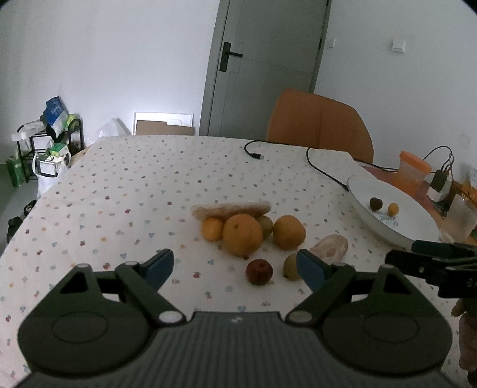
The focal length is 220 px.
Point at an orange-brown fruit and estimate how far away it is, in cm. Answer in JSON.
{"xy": [242, 236], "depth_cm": 21.1}
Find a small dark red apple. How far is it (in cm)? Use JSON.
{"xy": [259, 271], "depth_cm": 19.2}
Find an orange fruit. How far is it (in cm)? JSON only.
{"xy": [212, 226], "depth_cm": 22.8}
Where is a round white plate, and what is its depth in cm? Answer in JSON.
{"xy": [413, 223], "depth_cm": 32.4}
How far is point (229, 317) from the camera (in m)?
0.060
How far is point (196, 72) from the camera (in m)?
1.418
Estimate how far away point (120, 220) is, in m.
0.235
